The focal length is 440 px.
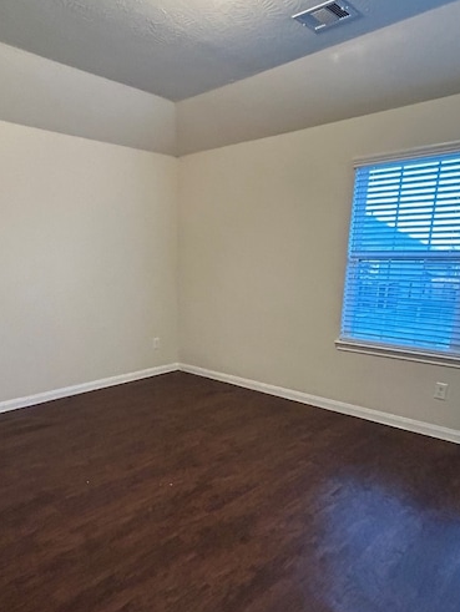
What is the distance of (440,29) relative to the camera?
2883 millimetres

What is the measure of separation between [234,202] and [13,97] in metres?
2.07

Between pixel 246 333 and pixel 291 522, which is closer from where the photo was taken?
pixel 291 522

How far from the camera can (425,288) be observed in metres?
3.51

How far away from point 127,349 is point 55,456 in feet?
6.19

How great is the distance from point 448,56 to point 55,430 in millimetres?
3569

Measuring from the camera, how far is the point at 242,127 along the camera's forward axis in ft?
13.7

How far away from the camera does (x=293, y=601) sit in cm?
167

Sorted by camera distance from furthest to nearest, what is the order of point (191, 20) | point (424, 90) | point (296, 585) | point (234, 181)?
point (234, 181)
point (424, 90)
point (191, 20)
point (296, 585)

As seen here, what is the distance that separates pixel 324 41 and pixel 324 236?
1368 mm

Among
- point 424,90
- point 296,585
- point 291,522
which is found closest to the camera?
point 296,585

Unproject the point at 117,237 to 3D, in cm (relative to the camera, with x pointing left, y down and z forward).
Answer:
(113, -64, 443)

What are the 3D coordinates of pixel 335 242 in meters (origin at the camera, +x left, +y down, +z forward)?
(-0.85, -0.48, 3.90)

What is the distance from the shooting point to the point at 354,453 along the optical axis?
3080 mm

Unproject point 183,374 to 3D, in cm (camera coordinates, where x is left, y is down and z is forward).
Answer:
(54, 81, 494)

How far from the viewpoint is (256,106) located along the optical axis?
153 inches

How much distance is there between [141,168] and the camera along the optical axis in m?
4.61

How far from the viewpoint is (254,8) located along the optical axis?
8.74ft

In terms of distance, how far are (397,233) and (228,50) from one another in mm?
1747

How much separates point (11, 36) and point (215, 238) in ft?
7.89

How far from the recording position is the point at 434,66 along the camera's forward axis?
3127mm

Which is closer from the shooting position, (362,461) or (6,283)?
(362,461)

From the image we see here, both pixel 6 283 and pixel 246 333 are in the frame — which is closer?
pixel 6 283
